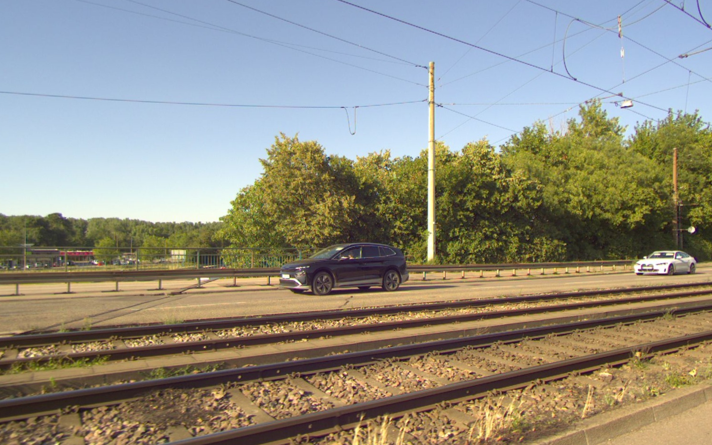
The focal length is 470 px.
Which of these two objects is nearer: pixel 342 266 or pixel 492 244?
pixel 342 266

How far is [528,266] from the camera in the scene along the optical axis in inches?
1139

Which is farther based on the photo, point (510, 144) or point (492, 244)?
point (510, 144)

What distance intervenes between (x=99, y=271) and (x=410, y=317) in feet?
35.7

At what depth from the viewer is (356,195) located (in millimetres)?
29083

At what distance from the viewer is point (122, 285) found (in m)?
14.9

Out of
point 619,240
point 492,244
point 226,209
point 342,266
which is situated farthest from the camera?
point 619,240

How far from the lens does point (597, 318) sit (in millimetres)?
8252

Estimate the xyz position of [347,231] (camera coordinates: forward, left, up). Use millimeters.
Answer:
(30183, 609, -544)

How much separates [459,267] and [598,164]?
24746 mm

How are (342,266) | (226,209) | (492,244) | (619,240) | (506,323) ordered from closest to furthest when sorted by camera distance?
1. (506,323)
2. (342,266)
3. (226,209)
4. (492,244)
5. (619,240)

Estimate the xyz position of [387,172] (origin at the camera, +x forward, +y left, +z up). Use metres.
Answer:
(32.77, -2.17, 3.35)

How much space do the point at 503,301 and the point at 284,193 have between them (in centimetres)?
1724

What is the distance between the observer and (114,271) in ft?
47.5

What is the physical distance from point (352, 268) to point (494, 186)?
758 inches

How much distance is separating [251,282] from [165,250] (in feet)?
15.5

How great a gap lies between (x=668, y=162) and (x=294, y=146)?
49978mm

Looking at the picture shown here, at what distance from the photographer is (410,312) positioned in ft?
30.0

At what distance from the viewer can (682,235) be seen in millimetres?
52902

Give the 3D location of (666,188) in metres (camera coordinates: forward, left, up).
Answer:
(48.61, -31.37, 3.23)

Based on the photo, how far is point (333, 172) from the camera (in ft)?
95.7

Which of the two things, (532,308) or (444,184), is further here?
(444,184)

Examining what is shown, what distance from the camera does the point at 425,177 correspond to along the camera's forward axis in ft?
93.1
